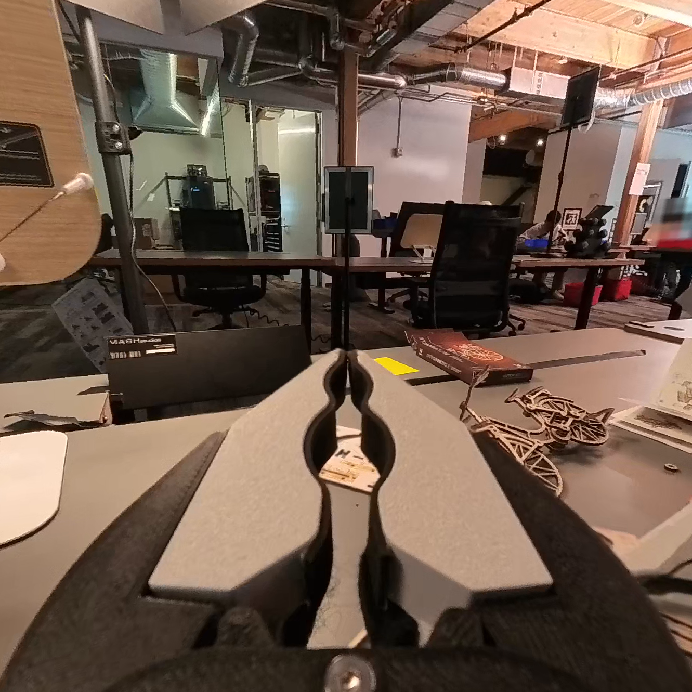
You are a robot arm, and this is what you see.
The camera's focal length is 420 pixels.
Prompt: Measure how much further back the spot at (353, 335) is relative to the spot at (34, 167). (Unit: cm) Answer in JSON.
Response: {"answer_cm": 346.5}

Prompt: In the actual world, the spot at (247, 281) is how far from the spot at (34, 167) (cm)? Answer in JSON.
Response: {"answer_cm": 287.0}

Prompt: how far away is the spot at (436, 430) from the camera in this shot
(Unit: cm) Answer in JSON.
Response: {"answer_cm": 9.4}

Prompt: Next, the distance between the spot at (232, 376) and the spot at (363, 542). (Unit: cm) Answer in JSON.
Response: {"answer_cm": 34.9}

